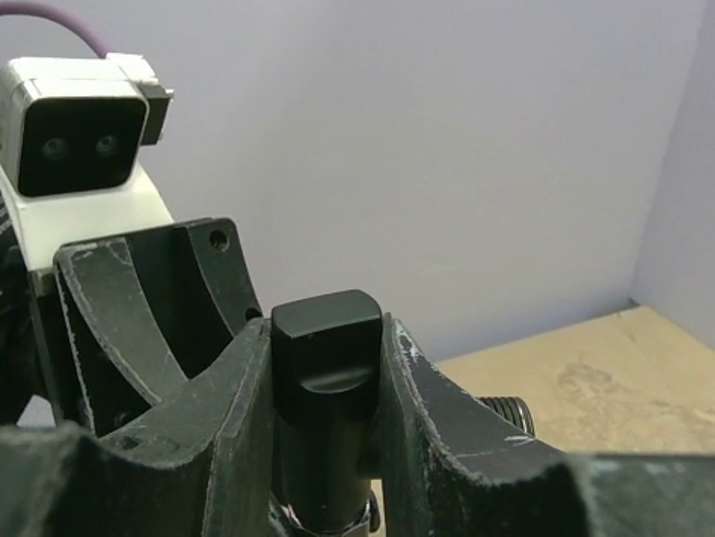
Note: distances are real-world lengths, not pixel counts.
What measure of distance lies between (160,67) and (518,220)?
0.477 metres

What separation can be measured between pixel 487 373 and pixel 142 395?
2.137 ft

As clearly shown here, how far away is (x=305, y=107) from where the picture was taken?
60.5 cm

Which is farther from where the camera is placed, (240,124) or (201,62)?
(240,124)

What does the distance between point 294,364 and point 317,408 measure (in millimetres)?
11

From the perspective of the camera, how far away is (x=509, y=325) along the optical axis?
2.832 feet

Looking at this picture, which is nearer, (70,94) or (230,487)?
(230,487)

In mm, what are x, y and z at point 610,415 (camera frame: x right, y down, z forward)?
(296, 173, 709)

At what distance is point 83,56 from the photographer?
1.655 ft

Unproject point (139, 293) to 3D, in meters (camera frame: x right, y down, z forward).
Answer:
(-0.071, 0.008, 0.191)

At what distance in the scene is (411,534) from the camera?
2.99 inches

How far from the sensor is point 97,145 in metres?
0.198

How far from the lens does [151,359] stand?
0.181 m

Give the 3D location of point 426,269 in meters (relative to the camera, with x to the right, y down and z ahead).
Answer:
(0.086, 0.001, 0.760)

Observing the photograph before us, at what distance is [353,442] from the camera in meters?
0.138

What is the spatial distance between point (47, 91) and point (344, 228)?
20.53 inches

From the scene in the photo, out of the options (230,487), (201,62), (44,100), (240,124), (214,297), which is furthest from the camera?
(240,124)

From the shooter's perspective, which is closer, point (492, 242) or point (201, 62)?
point (201, 62)

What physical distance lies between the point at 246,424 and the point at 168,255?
0.463 ft

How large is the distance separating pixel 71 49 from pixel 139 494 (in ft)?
1.807

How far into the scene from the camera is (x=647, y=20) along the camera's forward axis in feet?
2.323

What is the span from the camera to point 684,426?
690 millimetres

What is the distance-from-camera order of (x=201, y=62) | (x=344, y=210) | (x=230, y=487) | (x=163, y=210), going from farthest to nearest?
(x=344, y=210) > (x=201, y=62) > (x=163, y=210) > (x=230, y=487)
